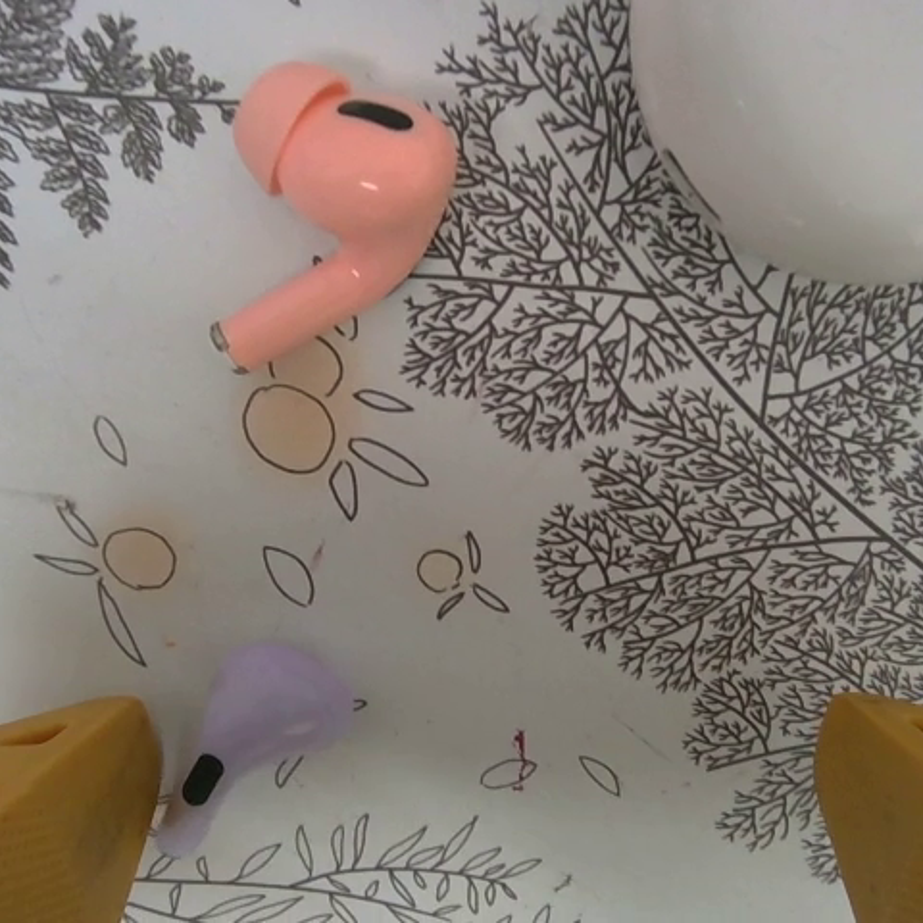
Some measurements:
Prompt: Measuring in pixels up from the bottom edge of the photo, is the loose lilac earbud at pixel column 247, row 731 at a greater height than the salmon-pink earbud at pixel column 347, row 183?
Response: No

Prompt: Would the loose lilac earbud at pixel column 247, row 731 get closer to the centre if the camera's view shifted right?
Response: No

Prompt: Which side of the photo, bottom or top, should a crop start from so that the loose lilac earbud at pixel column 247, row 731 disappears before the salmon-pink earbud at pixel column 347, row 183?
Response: Bottom

